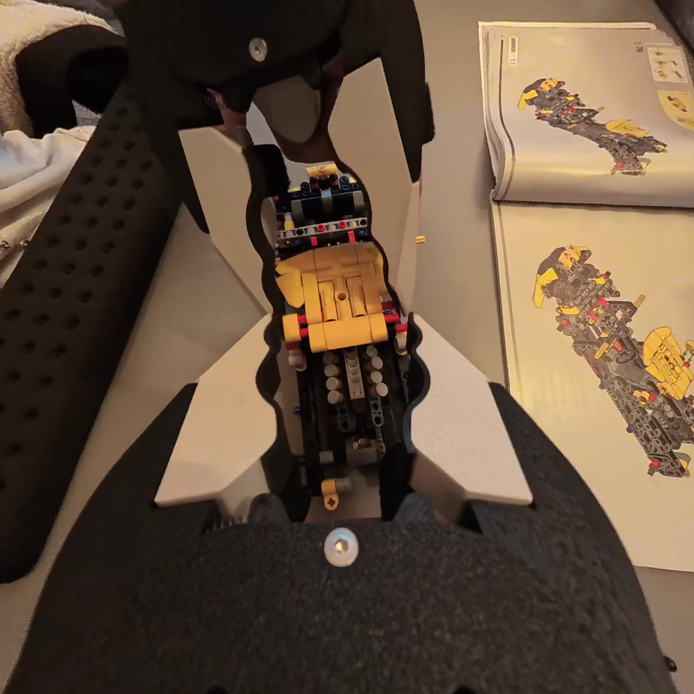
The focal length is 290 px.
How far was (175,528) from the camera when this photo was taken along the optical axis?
56 millimetres

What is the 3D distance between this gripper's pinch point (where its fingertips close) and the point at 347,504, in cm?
11.7

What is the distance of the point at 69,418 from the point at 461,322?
0.278m

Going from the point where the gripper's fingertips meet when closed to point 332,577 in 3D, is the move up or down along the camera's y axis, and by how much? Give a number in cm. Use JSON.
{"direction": "down", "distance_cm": 5.2}

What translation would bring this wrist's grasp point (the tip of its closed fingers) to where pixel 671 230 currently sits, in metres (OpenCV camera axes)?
(0.261, -0.078, 0.082)

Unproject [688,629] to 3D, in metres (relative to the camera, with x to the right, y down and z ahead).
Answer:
(0.184, 0.152, 0.156)

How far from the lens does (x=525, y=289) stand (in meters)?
0.223

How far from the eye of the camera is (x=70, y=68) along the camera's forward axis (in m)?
0.361

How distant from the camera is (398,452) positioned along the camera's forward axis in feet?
0.544

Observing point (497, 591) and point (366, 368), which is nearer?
point (497, 591)

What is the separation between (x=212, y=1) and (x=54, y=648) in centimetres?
15.9

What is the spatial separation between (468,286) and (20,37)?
0.601 m

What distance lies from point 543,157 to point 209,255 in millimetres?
283

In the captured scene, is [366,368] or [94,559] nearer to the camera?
[94,559]

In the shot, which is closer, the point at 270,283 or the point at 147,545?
the point at 147,545

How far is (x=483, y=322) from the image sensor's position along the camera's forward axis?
218mm

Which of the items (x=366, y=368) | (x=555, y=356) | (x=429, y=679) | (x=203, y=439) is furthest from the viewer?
(x=555, y=356)

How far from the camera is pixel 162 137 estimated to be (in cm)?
11.4

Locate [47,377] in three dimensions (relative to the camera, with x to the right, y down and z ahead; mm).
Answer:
(-201, 21, 195)

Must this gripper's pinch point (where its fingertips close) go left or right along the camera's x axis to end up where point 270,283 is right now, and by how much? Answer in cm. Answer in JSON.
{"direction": "left", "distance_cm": 3.8}

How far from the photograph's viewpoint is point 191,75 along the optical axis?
0.101 m

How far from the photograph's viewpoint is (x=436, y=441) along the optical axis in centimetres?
7.2

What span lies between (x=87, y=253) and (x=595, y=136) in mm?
421

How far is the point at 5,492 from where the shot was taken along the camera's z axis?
17.3 centimetres

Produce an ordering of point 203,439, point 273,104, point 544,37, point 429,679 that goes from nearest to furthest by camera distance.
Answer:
point 429,679
point 203,439
point 273,104
point 544,37

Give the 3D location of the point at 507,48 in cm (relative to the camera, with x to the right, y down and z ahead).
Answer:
(17.6, -32.6, 31.8)

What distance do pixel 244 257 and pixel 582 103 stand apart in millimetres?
372
